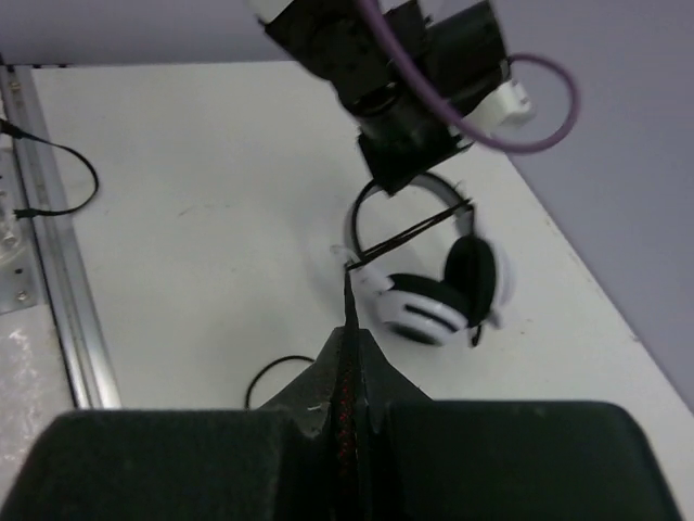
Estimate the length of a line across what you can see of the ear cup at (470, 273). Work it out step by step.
Actual size ~ 9.6 cm
Edge pixels: (470, 236), (470, 326)
Size in the image = 326 - 236 = 90 px
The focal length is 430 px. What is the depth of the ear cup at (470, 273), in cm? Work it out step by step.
Depth = focal length * actual size / size in the image = 430 * 9.6 / 90 = 45.9 cm
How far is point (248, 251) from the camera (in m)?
0.518
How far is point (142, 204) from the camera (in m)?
0.502
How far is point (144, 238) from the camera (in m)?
0.482
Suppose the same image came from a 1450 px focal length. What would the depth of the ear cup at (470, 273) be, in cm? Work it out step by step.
Depth = focal length * actual size / size in the image = 1450 * 9.6 / 90 = 154.7 cm
